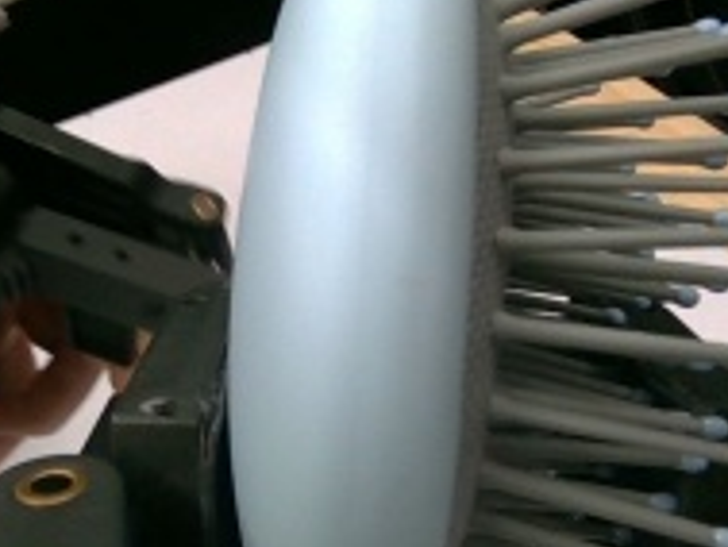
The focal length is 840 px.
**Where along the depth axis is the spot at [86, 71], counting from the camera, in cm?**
102.3 centimeters

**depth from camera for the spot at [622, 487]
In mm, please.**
82 millimeters

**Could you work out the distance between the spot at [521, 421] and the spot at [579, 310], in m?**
0.017 meters

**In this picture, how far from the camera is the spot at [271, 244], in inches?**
2.5 inches

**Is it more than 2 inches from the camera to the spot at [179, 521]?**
yes

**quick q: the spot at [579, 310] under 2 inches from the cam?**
no

